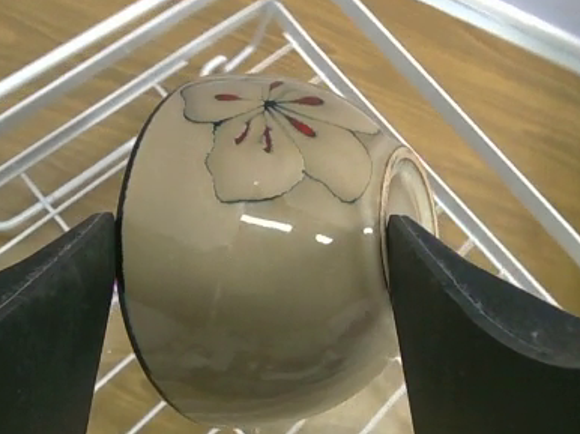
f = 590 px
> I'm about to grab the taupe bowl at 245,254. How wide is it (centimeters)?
7.0
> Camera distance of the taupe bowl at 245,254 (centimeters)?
13.9
